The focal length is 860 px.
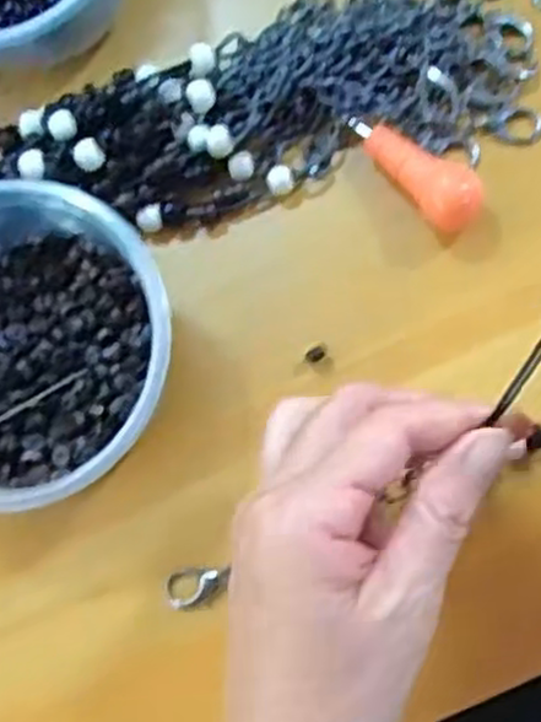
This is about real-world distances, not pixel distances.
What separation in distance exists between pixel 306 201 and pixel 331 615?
18.0 cm

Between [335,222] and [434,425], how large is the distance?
12.4 centimetres

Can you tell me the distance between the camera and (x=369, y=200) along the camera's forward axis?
0.34 metres

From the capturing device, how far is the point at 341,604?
8.97 inches

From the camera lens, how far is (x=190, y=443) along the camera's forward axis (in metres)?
0.34

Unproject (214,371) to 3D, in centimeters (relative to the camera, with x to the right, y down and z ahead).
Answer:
(-2.0, 0.5, 34.1)

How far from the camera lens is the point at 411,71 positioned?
13.40 inches

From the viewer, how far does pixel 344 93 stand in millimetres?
341

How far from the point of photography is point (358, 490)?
234 millimetres

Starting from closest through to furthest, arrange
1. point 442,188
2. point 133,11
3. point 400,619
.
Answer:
point 400,619, point 442,188, point 133,11

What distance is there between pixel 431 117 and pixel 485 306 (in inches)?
3.09

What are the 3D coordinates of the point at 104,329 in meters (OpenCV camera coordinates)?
(-0.058, -0.010, 0.329)

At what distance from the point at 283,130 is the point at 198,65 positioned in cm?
3.9

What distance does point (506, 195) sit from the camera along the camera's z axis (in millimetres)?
330

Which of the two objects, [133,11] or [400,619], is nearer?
[400,619]

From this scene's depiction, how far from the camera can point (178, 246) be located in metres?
0.35

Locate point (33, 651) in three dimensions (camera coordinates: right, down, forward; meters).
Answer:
(-0.088, 0.111, 0.332)

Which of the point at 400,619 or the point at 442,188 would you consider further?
the point at 442,188

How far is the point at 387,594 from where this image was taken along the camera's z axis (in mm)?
231

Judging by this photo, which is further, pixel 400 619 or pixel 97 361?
pixel 97 361

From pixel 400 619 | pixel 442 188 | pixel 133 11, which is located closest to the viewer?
pixel 400 619

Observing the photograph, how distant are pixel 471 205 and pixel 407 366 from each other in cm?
6.4

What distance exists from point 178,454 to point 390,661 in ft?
0.44
